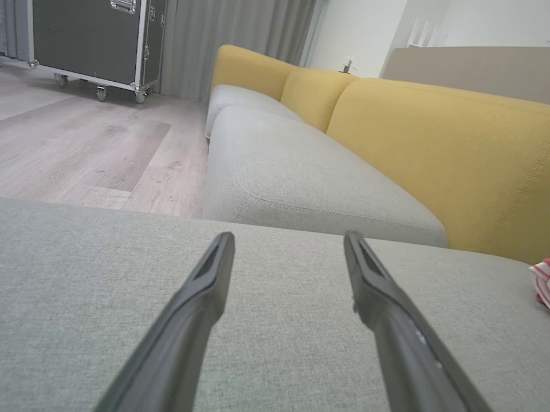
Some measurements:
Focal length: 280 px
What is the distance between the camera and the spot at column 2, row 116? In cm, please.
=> 141.8
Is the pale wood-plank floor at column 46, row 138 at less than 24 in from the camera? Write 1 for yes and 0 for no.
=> 0
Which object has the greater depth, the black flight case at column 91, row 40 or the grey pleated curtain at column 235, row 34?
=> grey pleated curtain
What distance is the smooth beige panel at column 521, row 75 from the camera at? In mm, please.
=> 912
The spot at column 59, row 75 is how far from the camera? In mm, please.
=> 2237
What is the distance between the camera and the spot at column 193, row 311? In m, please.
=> 0.072
